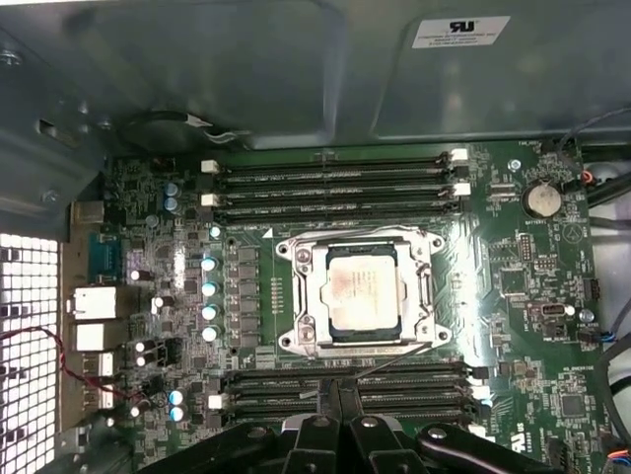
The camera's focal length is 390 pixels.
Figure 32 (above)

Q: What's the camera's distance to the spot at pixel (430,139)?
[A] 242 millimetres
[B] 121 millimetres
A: [A]
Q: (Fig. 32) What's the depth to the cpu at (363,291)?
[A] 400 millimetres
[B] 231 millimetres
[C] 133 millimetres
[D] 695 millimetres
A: [B]
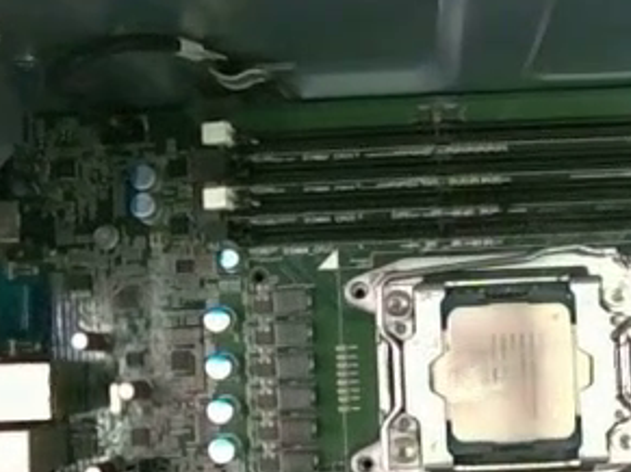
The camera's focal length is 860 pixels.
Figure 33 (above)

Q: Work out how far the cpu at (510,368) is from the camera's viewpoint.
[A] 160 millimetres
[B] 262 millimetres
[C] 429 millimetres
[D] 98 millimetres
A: [B]
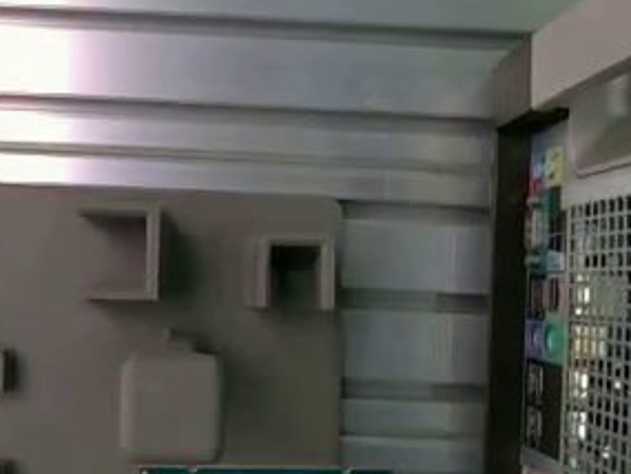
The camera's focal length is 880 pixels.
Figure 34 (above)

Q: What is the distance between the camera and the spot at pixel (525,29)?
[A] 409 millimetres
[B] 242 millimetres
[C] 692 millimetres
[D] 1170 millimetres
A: [A]
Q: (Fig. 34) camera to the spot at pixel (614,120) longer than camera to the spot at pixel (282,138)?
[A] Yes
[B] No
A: [B]
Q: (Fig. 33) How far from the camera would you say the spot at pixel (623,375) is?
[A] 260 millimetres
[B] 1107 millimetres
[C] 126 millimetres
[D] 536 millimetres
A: [A]
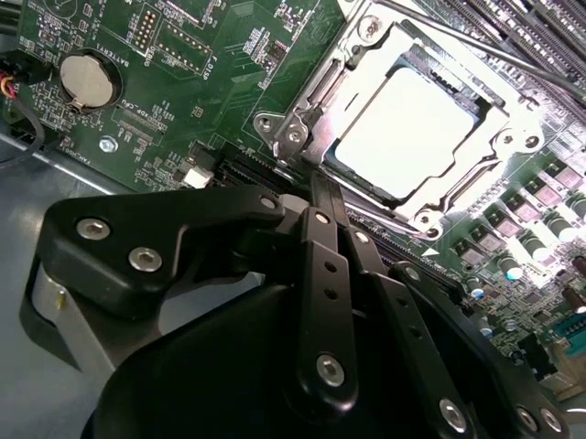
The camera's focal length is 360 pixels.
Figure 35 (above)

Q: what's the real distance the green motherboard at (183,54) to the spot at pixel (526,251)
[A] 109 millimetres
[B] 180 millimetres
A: [B]
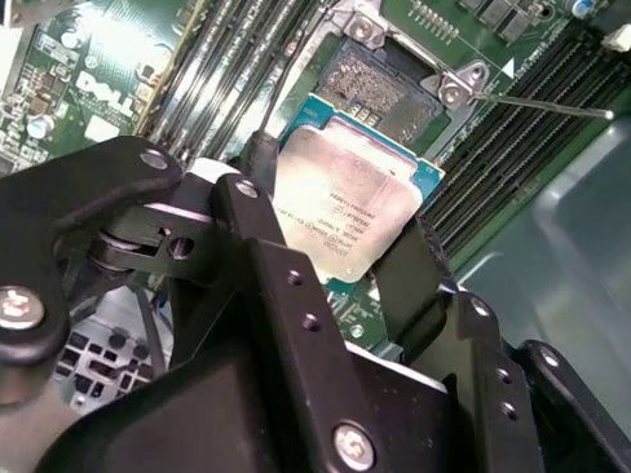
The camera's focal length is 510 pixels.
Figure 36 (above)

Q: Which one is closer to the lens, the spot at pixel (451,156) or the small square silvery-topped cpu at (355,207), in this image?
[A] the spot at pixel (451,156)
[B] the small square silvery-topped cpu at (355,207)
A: [B]
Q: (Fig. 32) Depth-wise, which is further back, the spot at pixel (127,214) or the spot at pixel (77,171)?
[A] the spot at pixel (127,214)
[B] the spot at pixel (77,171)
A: [A]
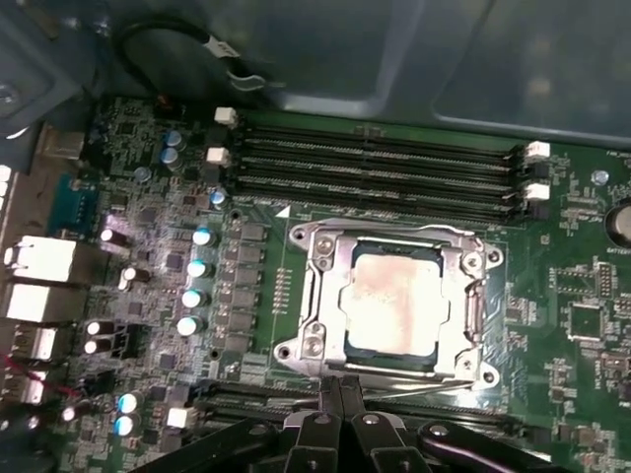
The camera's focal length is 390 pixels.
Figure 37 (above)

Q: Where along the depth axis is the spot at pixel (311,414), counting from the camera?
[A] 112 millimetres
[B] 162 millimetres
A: [A]
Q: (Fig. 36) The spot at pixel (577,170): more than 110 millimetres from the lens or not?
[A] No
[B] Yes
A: [B]
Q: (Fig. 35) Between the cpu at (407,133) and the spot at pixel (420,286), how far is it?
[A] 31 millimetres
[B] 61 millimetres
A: [B]
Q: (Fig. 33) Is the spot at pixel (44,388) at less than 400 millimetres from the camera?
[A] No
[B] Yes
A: [B]
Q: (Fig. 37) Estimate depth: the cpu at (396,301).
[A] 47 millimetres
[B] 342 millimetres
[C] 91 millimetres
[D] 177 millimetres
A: [D]
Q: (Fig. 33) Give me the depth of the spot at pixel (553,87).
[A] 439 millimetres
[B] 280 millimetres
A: [B]
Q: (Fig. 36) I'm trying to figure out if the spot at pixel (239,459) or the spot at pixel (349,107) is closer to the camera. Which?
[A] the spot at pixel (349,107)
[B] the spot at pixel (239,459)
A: [B]
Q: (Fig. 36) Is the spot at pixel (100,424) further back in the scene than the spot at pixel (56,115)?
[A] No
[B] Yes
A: [A]
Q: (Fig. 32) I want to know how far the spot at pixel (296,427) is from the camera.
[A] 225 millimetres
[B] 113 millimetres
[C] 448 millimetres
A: [B]
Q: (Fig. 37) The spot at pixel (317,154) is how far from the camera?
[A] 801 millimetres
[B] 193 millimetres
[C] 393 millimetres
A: [B]
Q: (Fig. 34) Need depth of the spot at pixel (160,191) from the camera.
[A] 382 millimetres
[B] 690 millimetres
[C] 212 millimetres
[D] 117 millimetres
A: [A]
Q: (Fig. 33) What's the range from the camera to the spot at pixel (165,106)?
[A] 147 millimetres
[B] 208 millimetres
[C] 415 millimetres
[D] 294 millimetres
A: [D]
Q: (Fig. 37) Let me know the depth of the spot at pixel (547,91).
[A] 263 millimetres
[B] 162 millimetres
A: [B]
